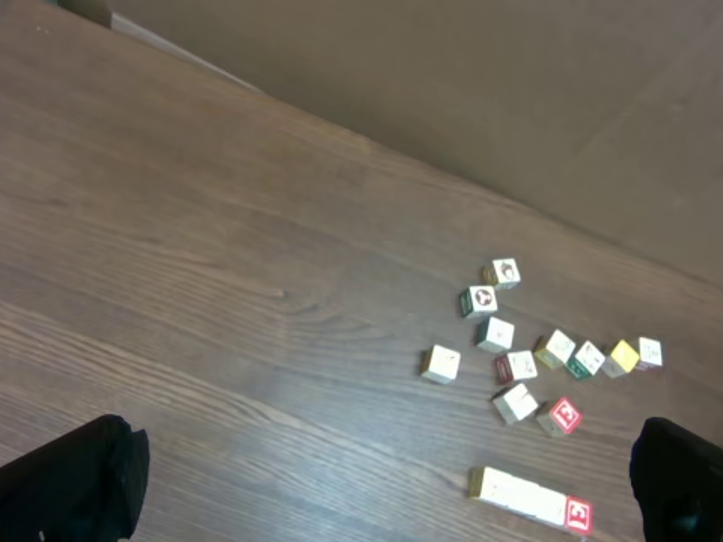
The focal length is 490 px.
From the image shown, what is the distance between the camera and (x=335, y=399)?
515 mm

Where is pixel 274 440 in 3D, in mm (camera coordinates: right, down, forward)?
(-85, 168, 485)

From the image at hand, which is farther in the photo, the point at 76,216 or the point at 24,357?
the point at 76,216

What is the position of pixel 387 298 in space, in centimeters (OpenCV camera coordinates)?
(3.1, 3.3, 57.8)

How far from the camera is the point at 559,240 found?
26.61 inches

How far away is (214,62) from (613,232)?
1.950 feet

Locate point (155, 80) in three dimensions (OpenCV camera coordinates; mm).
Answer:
(-265, -246, 634)

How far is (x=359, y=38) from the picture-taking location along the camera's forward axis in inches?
21.68

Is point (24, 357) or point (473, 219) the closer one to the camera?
point (24, 357)

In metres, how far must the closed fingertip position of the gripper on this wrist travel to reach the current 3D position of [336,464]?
0.425

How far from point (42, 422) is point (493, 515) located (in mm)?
446

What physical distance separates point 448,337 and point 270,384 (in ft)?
0.692

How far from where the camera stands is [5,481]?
7.1 cm

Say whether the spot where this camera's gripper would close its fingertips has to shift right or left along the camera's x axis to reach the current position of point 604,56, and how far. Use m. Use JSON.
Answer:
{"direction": "right", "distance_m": 0.237}

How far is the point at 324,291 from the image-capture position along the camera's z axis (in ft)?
1.852

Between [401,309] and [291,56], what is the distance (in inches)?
13.36

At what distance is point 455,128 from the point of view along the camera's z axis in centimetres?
61.1

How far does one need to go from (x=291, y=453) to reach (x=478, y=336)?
0.250 meters

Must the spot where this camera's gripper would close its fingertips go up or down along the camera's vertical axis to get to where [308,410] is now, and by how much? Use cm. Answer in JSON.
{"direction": "down", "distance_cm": 10.9}

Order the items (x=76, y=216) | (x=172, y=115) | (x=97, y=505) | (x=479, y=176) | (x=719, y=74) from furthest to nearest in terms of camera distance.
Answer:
1. (x=479, y=176)
2. (x=172, y=115)
3. (x=76, y=216)
4. (x=719, y=74)
5. (x=97, y=505)

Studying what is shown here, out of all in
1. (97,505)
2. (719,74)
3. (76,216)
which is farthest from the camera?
(76,216)

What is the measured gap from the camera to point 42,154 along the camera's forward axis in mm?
557

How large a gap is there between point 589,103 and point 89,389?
58.4 cm

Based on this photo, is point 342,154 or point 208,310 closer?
point 208,310

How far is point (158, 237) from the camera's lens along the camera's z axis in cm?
54.7

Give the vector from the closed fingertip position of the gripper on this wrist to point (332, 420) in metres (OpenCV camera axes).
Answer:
(-0.031, 0.121, 0.410)

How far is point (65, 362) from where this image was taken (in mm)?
473
